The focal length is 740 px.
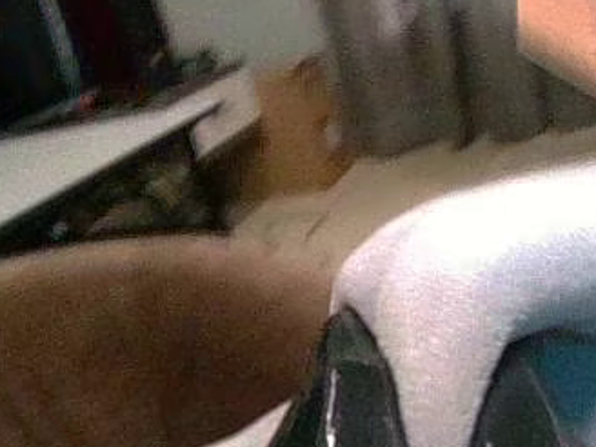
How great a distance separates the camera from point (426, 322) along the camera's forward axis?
7.7 centimetres

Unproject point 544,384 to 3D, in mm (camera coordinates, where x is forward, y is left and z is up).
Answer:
(73, -25, -16)

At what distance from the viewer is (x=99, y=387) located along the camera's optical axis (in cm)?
69.0

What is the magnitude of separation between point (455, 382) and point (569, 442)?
12 millimetres

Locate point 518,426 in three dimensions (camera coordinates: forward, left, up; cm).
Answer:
(6.8, -2.1, -1.9)

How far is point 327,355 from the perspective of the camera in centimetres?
7.6

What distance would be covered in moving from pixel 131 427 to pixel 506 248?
2.161ft

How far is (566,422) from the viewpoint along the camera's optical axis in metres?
0.07

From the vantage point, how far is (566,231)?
3.34 inches

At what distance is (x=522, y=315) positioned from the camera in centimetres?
7.8

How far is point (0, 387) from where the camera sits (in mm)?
677

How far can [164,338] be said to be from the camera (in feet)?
2.28

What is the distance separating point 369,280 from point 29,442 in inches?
26.08

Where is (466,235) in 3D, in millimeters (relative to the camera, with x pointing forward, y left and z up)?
(82, -19, -1)

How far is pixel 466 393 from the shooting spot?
72mm

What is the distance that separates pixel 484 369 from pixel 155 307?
652 mm

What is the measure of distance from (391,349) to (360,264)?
1.5 centimetres

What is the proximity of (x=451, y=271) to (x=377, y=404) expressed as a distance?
18mm
